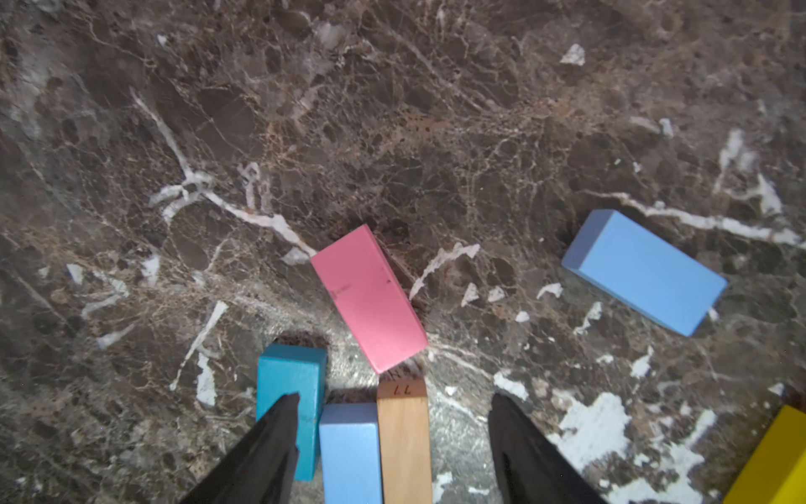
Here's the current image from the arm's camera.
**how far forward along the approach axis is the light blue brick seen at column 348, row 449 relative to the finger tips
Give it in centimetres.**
2.0 cm.

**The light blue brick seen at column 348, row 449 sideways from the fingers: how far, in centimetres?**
Left: 2.3 cm.

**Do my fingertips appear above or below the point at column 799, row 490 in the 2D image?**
Above.

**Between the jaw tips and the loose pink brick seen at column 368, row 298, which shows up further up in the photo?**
The loose pink brick seen at column 368, row 298.

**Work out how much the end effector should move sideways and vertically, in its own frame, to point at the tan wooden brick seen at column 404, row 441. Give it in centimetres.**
Right: 0.5 cm, down: 5.1 cm.

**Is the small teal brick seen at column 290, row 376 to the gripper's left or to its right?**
Left.

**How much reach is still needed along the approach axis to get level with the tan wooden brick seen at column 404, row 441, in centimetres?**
2.1 cm.

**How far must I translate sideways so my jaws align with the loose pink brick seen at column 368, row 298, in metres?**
Left: 0.012 m.

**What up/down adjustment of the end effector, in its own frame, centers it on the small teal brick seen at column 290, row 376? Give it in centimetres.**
Down: 2.2 cm.

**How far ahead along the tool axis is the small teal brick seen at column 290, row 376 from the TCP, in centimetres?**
3.2 cm.

